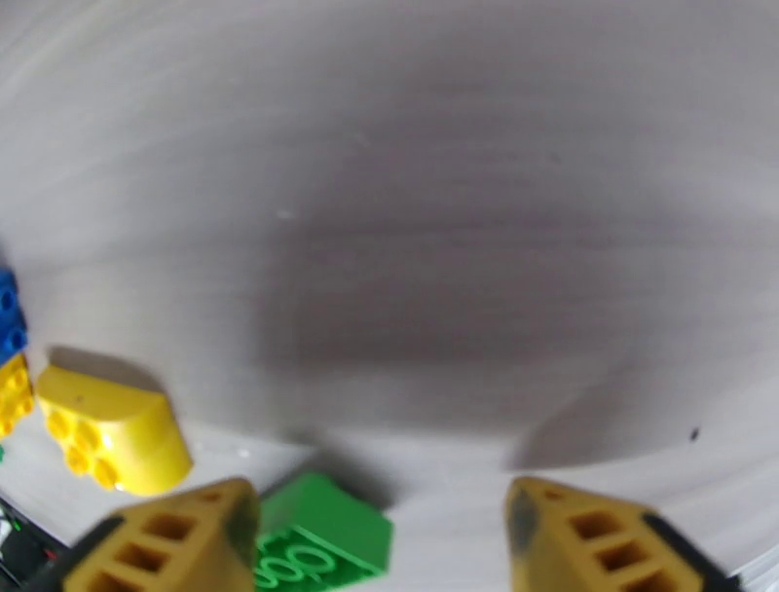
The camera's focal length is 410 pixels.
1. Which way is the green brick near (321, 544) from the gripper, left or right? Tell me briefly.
To reach the green brick near (321, 544), the hand has to go left.
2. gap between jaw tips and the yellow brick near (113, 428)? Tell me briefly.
From the end effector fingertips to the yellow brick near (113, 428) it is 7.9 cm.
